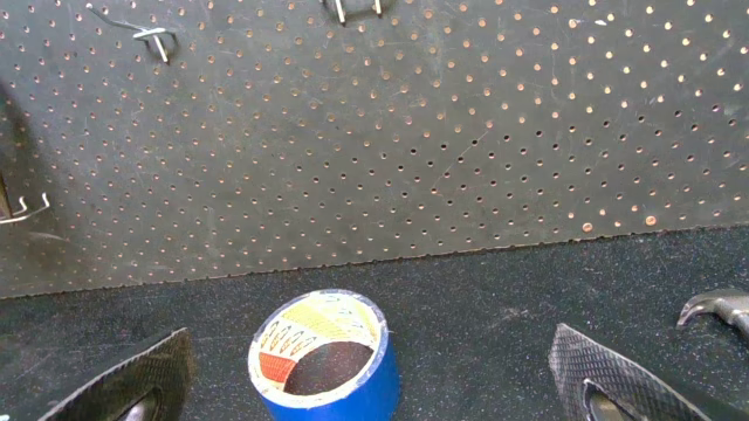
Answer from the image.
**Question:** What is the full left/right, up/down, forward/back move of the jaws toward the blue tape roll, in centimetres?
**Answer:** 0.7 cm to the left, 11.6 cm down, 6.4 cm forward

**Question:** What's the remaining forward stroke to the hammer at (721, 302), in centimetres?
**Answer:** 12.0 cm

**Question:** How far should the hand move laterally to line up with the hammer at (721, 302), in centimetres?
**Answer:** 22.2 cm to the right

